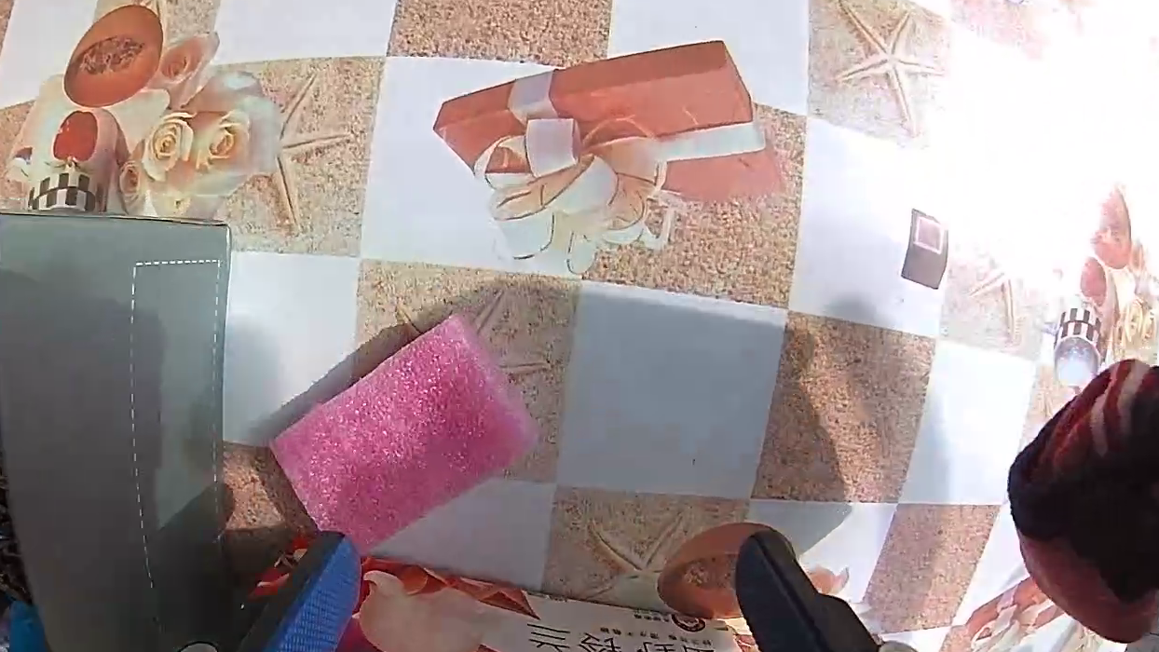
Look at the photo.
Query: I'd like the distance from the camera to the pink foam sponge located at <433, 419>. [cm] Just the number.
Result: 15.3
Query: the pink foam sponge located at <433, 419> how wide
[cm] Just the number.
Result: 4.2
